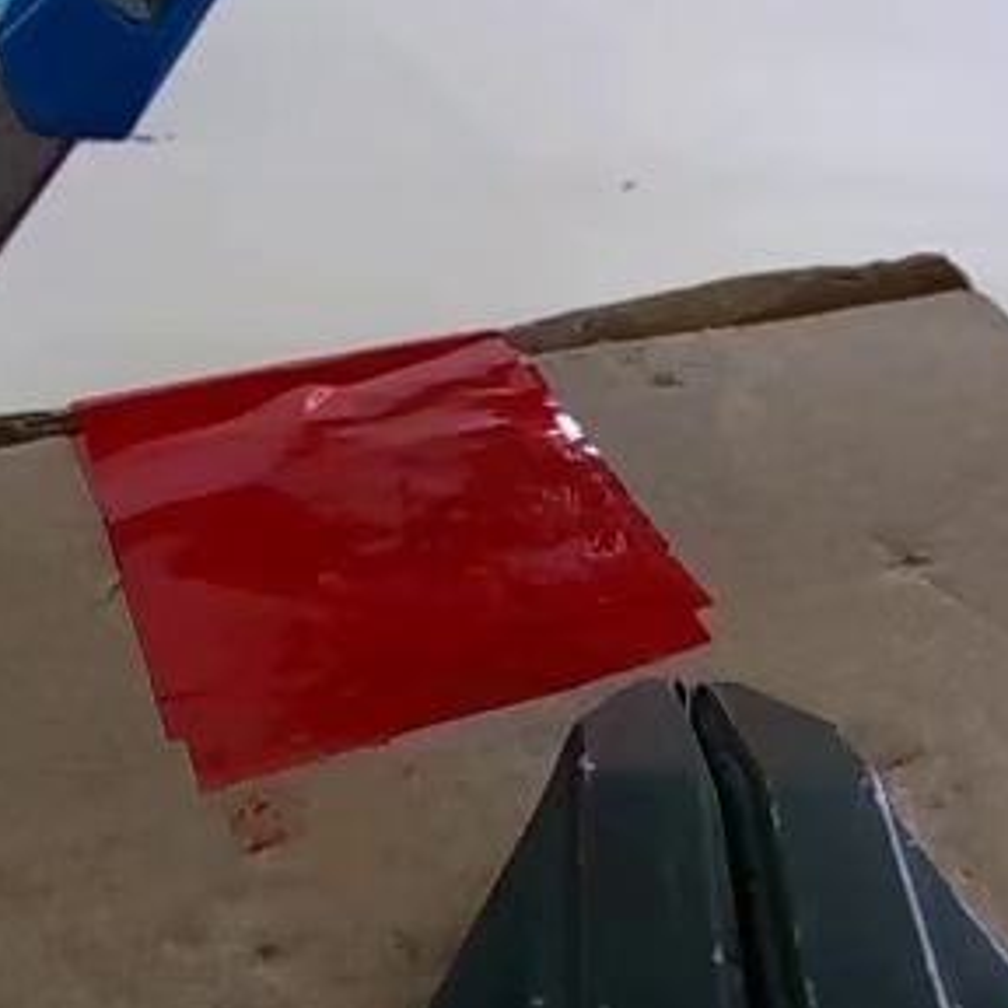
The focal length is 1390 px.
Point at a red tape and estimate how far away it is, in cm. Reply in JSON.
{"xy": [376, 544], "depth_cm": 12.4}
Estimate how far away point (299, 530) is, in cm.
12.5
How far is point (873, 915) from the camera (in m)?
0.069
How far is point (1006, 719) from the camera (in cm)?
11.7
